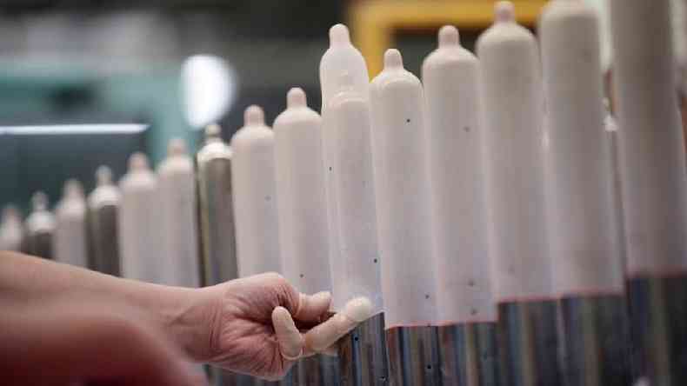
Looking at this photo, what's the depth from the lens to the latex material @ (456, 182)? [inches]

~46.4 in.

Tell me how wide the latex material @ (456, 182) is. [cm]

~3.6 cm.

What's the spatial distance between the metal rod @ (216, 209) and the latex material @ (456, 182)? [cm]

~32.4 cm.

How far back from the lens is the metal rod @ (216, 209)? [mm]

~1445 mm.

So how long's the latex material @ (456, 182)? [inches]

~7.8 in.

